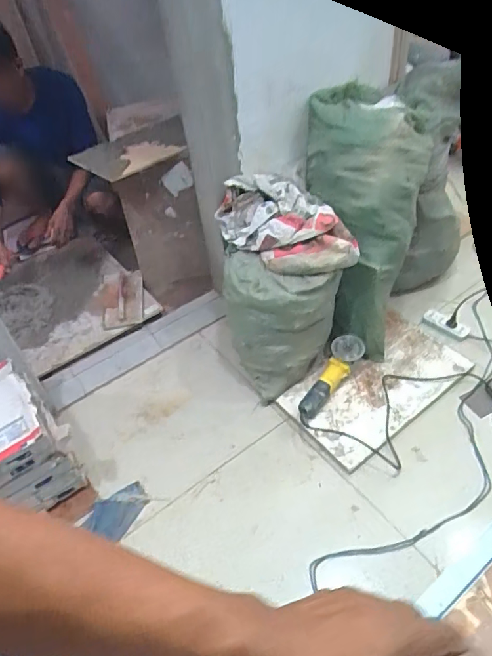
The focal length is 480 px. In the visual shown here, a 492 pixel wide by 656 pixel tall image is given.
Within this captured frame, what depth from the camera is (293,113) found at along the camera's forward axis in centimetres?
136.9

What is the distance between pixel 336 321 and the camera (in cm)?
143.7

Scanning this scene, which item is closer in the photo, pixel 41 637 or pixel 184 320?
pixel 41 637

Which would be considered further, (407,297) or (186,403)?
(407,297)

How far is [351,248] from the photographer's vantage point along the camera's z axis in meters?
1.239

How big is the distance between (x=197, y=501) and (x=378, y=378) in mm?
647

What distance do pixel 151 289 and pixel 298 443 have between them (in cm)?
85.9

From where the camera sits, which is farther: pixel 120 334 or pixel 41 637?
pixel 120 334

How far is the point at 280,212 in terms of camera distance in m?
1.301

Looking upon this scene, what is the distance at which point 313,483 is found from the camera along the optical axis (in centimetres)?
130.1

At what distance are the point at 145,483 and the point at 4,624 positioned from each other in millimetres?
1204

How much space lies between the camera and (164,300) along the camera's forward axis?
6.118 feet

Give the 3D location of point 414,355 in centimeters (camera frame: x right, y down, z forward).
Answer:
(53.6, 8.8, 153.2)

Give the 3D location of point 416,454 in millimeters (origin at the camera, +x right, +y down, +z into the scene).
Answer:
(471, 351, 1338)

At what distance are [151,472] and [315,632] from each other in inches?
47.43

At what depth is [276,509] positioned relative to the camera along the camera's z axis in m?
1.303

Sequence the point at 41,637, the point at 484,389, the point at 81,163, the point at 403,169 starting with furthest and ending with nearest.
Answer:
1. the point at 81,163
2. the point at 484,389
3. the point at 403,169
4. the point at 41,637

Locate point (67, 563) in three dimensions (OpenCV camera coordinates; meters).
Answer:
(-0.102, 0.134, 0.276)

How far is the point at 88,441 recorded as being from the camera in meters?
1.641

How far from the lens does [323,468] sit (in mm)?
1331

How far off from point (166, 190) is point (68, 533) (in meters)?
1.478

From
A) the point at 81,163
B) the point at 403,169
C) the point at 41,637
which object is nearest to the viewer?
the point at 41,637

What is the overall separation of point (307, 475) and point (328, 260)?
1.930ft
